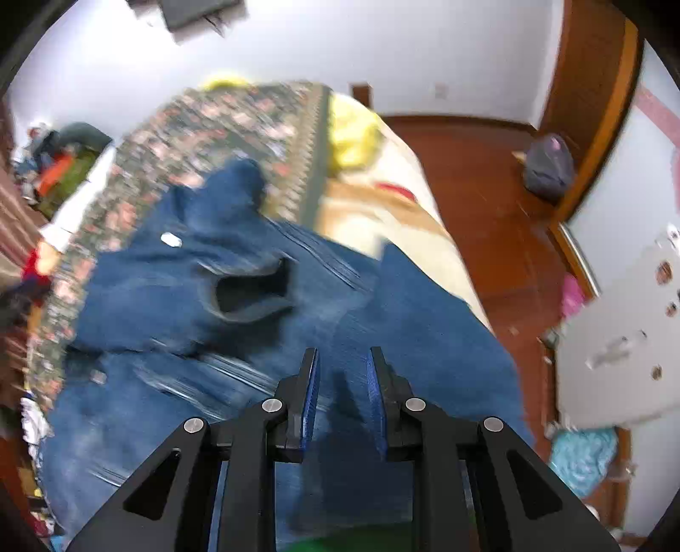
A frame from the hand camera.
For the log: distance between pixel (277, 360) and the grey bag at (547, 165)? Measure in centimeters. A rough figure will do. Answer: Estimated: 146cm.
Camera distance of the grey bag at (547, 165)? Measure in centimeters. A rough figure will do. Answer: About 91cm.
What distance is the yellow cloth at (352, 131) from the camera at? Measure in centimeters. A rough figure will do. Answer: Roughly 40cm.
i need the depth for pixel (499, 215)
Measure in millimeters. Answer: 1003mm.
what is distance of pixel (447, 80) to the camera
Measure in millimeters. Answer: 1148mm from the camera.
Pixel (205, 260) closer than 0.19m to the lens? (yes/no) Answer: No.
